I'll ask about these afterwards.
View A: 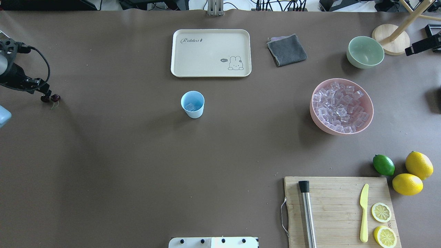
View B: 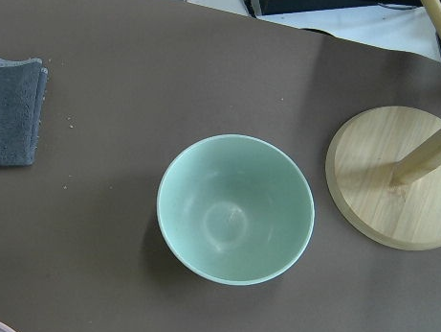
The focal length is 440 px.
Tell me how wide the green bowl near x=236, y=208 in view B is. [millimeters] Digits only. 134
